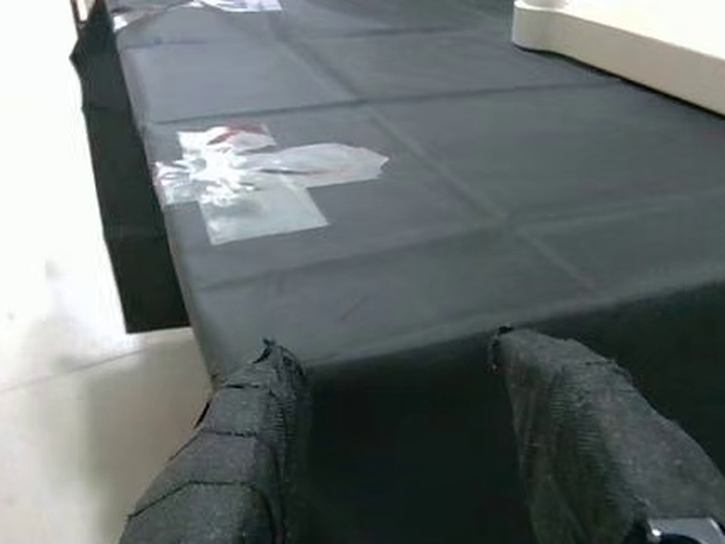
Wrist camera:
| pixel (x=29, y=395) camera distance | 121.6 cm. |
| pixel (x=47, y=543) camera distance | 95.4 cm. |
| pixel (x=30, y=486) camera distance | 104.0 cm. |
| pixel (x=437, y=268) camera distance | 29.3 cm. |
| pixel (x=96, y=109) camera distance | 92.8 cm. |
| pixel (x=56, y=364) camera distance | 129.0 cm. |
